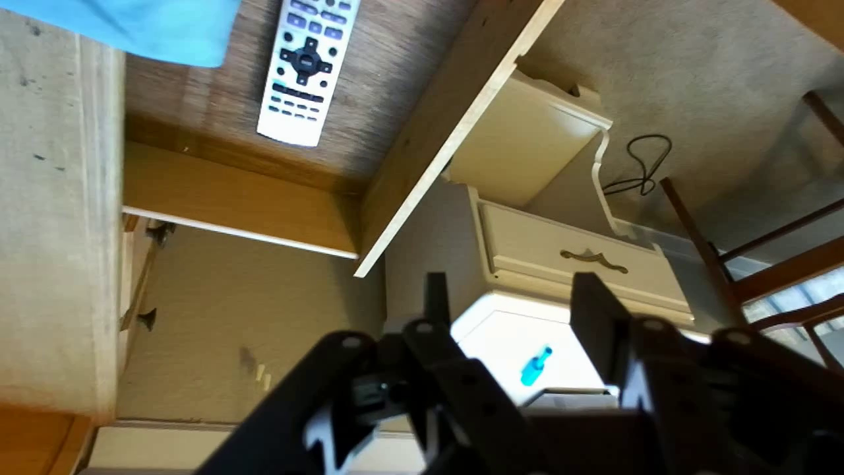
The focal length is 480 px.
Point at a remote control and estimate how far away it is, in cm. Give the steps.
Pixel: (314, 20)
Opposite edges: (272, 56), (337, 75)
Size in pixels = sqrt((337 - 272)**2 + (75 - 56)**2) = 68 px
Actual size ~ 4.8 cm
Depth = focal length * actual size / size in pixels = 480 * 4.8 / 68 = 33.9 cm
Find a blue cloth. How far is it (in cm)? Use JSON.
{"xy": [168, 30], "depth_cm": 19.5}
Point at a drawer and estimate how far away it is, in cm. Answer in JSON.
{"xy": [537, 248], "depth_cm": 69.6}
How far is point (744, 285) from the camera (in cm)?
124.6
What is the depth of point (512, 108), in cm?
100.8
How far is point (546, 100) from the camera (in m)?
1.000
